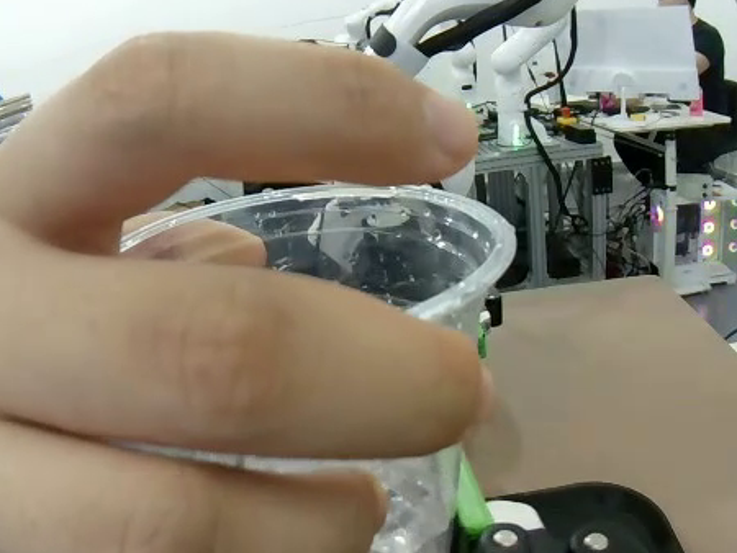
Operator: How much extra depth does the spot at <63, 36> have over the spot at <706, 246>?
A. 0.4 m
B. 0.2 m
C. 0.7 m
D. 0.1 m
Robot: C
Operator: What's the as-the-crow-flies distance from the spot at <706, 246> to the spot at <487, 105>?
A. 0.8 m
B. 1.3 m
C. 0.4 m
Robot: B
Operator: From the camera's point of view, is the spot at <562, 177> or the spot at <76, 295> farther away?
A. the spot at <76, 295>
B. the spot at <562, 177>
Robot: B
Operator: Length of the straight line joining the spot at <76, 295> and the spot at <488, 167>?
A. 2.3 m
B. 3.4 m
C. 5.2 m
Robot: A
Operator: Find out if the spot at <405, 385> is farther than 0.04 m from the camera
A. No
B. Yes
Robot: B
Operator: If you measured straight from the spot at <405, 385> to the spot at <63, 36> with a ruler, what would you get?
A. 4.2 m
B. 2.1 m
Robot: A
